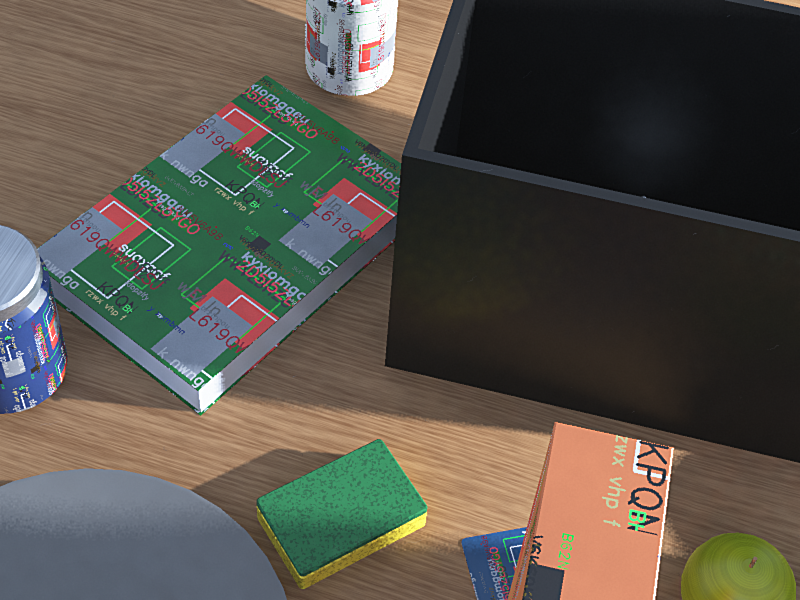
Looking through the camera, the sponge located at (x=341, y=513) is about 91 cm away.
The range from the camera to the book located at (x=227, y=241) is 103 cm.
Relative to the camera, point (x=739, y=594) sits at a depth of 85 cm.
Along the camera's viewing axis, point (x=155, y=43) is 119 cm out.
